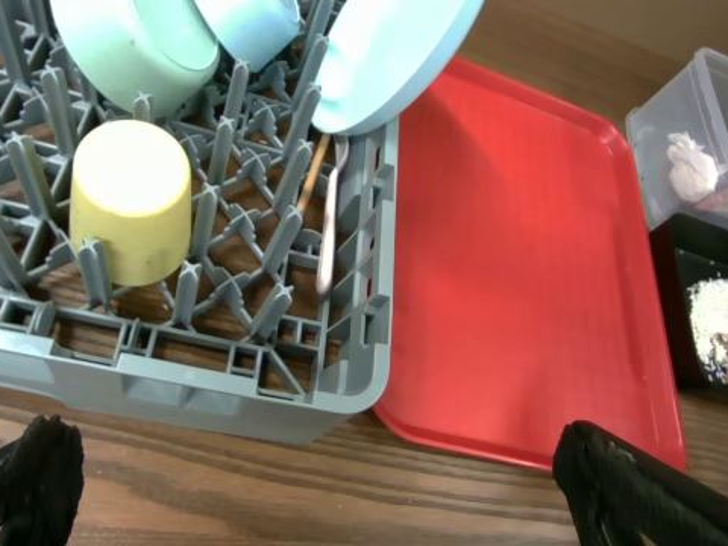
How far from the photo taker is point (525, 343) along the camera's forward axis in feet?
1.43

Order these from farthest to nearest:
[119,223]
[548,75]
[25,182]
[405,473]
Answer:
[548,75]
[405,473]
[25,182]
[119,223]

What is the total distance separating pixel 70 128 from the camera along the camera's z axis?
309 millimetres

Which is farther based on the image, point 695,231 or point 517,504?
point 695,231

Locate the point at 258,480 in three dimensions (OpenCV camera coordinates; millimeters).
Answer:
(-68, 134, 312)

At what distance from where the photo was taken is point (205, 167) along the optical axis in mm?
381

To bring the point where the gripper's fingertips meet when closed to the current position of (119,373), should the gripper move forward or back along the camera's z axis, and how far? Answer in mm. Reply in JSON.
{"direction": "forward", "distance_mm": 134}

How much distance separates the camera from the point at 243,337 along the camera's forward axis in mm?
341

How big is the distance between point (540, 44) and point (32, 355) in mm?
656

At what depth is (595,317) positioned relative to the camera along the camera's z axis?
0.48 metres

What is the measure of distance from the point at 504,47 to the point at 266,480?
0.56 m

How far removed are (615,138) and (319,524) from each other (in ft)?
1.74

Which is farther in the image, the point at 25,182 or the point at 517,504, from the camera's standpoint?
the point at 517,504

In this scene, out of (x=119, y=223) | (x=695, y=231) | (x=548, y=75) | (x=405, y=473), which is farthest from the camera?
(x=548, y=75)

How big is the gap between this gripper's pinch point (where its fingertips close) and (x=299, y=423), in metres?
0.20

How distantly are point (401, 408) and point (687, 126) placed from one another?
439mm

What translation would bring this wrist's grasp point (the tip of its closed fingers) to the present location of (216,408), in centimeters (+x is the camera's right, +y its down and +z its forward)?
(-7.3, 4.1, 17.2)

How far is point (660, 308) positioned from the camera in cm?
49.2

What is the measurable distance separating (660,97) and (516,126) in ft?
0.61

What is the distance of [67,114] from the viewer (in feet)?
0.98

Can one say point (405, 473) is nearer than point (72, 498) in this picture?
No

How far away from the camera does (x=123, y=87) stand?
320mm

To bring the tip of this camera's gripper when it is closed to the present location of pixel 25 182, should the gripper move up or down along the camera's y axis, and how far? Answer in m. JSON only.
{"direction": "up", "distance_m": 0.087}

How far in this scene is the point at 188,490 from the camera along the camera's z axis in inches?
11.58

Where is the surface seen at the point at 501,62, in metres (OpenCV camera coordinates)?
(0.161, -0.248, 0.595)

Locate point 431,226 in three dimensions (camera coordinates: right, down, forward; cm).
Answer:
(5.9, -4.1, 44.9)

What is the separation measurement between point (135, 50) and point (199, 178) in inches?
3.89
